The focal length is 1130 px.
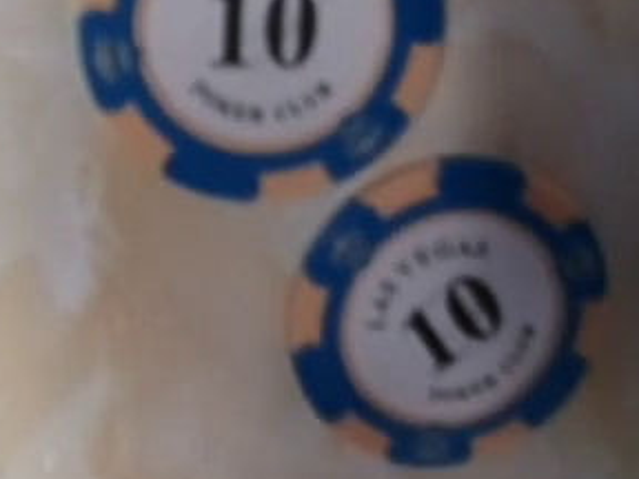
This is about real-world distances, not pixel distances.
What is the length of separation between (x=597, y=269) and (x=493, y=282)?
1.4 centimetres

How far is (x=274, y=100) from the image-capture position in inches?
4.87

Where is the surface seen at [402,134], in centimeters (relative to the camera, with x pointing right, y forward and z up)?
(0.9, 12.8, 1.2)

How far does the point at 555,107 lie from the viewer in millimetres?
132

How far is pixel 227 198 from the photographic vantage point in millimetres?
126

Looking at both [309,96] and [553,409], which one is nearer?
[309,96]

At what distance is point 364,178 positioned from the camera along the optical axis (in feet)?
0.430

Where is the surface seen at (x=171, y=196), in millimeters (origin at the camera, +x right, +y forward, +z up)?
(-17, 126, 5)

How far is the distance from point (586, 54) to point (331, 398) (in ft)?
0.168

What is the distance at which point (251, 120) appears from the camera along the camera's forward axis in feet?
0.407

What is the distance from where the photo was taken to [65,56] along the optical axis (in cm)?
11.8

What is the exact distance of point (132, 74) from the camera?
11.9 centimetres

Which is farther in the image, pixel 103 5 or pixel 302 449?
pixel 302 449

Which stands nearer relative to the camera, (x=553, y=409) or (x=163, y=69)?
(x=163, y=69)

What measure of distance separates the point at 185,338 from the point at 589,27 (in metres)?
0.060

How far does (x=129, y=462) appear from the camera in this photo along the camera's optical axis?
0.446ft

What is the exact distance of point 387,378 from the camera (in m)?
0.138

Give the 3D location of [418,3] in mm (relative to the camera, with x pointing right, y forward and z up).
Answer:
(11, 123, 26)

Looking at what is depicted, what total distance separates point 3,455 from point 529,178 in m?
0.071
